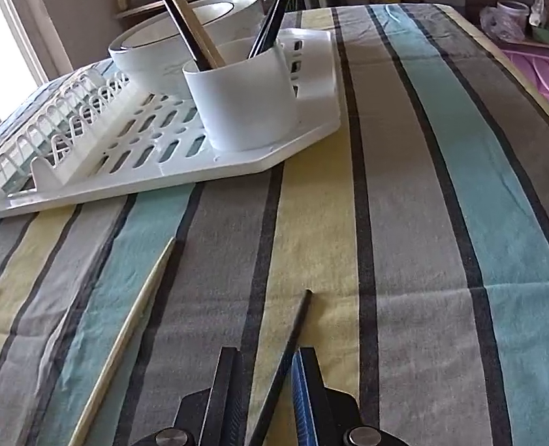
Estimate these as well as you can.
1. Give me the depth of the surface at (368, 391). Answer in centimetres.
approx. 14.1 cm
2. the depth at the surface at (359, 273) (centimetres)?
approx. 18.4 cm
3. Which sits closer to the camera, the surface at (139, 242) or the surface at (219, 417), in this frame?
the surface at (219, 417)
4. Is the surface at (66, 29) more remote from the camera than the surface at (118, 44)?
yes
